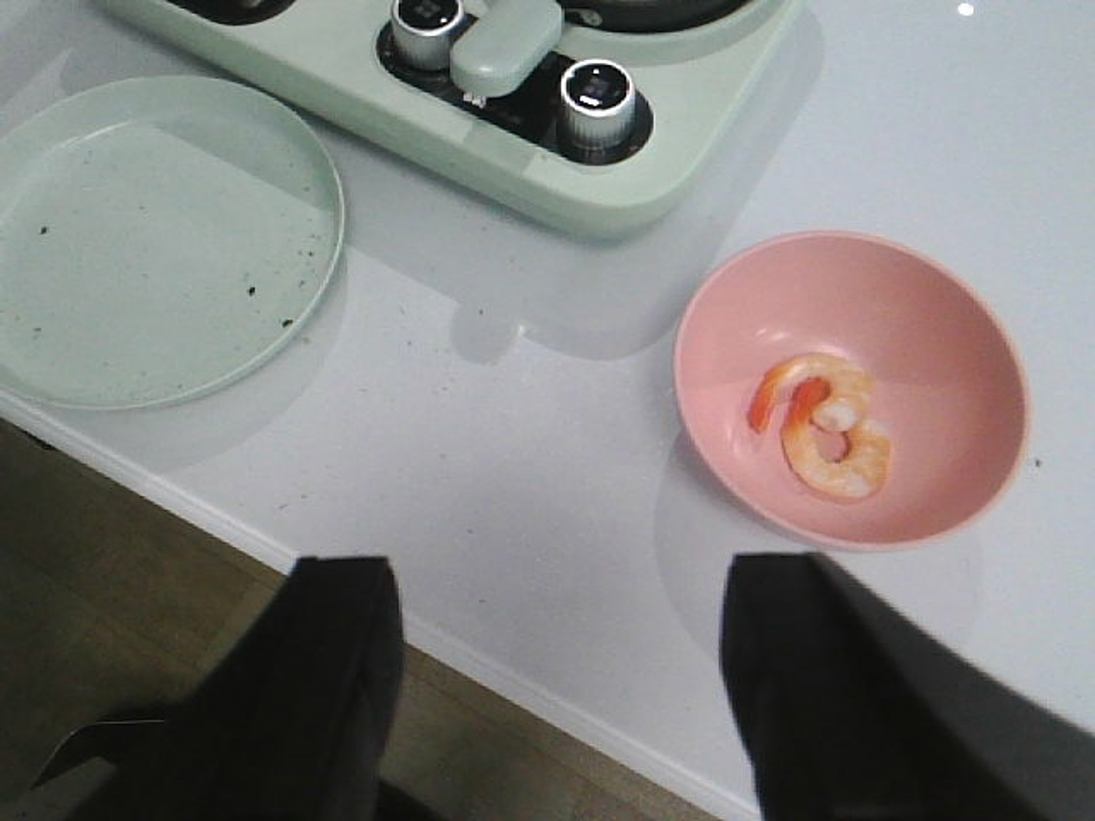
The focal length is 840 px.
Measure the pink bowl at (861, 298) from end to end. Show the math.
Actual span ≈ 13.2 cm
Edge pixels: (725, 265), (976, 515)
Span in the image = √((976 - 725)² + (515 - 265)²) = 354 px
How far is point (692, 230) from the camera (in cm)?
42.3
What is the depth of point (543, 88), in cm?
37.6
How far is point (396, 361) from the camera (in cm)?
38.7
